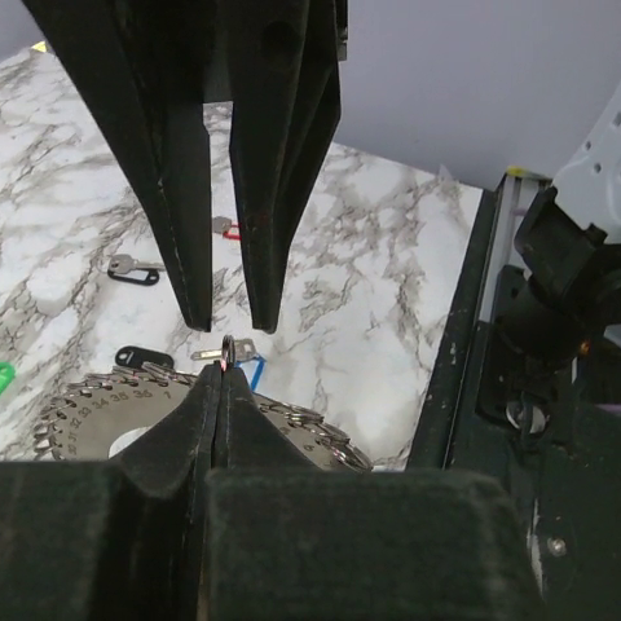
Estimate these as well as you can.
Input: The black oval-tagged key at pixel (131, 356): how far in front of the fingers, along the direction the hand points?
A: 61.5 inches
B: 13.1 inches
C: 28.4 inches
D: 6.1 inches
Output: D
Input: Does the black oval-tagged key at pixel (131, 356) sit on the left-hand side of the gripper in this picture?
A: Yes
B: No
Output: A
